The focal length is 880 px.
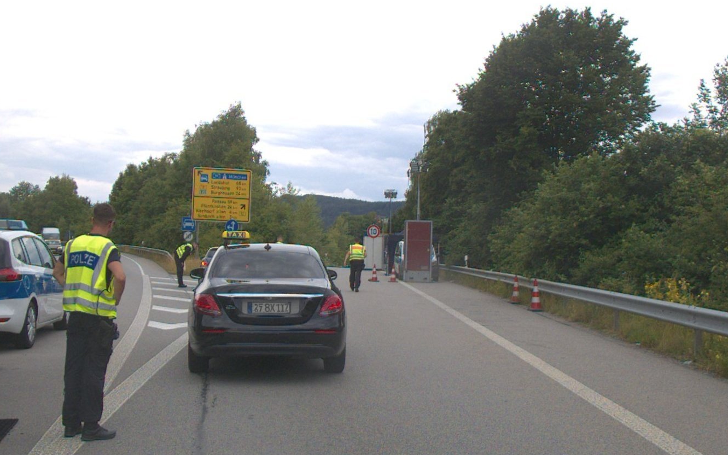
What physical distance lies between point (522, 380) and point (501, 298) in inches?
682

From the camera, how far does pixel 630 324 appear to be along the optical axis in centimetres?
1617

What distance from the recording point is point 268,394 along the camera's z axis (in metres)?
8.89

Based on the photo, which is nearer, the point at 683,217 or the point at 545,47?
the point at 683,217

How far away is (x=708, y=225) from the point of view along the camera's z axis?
1816 cm

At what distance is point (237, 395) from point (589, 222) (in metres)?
15.9

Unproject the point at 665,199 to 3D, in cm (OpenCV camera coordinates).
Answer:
(754, -66, 2249)

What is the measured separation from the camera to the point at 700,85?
29.8 metres

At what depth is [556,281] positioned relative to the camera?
70.5 ft

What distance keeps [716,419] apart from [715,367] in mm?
4033

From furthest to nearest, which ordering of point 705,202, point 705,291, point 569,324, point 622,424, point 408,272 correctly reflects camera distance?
point 408,272
point 705,202
point 569,324
point 705,291
point 622,424

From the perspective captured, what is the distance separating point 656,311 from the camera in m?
14.4

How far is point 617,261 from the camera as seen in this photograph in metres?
21.3

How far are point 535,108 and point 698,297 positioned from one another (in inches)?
1136

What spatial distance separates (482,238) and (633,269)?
23918 millimetres

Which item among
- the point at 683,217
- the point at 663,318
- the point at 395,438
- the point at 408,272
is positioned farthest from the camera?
the point at 408,272

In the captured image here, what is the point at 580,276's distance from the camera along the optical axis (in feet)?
72.1

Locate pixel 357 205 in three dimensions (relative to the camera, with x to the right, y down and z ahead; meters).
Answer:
(-0.29, -0.97, 40.74)

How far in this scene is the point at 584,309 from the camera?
1951cm

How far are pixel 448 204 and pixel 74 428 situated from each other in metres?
50.9

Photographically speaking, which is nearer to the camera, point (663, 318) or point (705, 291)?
point (663, 318)

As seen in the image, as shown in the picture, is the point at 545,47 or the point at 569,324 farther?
the point at 545,47

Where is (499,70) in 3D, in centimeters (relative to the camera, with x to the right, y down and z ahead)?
(610, -676, 4019)
